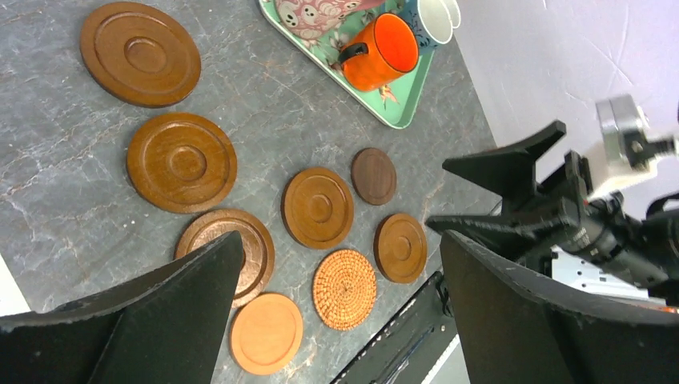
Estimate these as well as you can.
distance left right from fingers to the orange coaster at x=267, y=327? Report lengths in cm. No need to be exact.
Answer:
Left: 9 cm
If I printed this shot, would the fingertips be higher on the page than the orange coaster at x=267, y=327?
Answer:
Yes
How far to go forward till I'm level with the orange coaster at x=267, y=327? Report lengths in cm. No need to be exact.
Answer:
About 5 cm
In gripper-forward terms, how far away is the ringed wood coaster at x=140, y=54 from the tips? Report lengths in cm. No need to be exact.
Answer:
About 26 cm
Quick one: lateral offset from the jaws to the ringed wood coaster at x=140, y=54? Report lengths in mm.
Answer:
Left: 209 mm
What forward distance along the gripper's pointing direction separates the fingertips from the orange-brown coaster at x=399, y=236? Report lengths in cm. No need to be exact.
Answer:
About 21 cm
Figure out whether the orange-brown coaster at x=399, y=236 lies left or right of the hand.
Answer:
Right
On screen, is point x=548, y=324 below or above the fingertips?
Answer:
Below
